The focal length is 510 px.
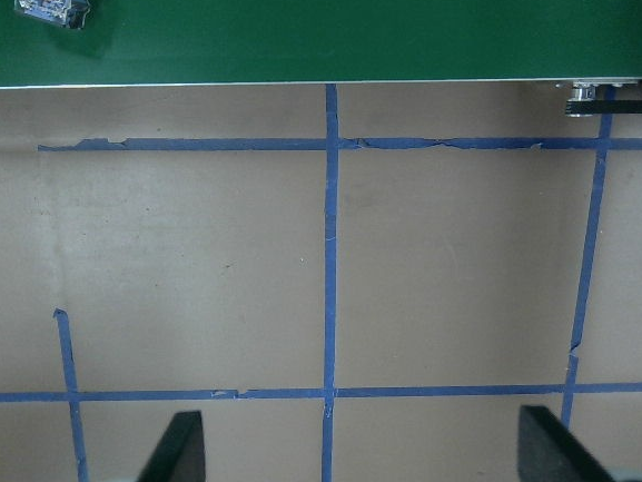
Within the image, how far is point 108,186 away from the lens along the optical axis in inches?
17.48

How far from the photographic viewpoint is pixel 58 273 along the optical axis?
1.521 ft

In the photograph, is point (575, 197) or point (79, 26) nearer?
point (79, 26)

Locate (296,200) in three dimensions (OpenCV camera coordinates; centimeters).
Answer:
(-2.1, -3.5, 45.1)

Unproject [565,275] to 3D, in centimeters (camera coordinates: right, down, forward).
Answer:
(22.6, 3.2, 47.5)

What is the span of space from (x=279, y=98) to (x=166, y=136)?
101 millimetres

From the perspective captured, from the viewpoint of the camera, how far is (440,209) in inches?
17.94

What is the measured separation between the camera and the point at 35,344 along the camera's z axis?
0.481m

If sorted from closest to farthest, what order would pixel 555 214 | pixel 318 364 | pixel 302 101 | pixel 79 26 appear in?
pixel 79 26, pixel 302 101, pixel 555 214, pixel 318 364

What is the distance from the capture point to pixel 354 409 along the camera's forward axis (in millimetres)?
507

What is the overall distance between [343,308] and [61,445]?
31.1cm

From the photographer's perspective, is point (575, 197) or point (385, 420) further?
point (385, 420)

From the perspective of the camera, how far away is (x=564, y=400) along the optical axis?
510 millimetres

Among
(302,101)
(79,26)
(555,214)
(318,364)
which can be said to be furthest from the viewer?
(318,364)

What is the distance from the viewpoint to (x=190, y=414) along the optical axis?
144mm

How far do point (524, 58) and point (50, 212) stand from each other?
402 millimetres

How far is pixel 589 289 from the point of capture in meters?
0.479

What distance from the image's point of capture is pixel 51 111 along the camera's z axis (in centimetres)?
42.6

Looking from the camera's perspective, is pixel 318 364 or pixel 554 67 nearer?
pixel 554 67

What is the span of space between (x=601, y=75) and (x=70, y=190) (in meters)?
0.429

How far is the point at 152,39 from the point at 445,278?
31.3cm

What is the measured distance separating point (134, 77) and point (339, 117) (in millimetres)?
166

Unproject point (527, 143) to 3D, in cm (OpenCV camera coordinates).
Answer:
(17.9, -8.5, 44.1)
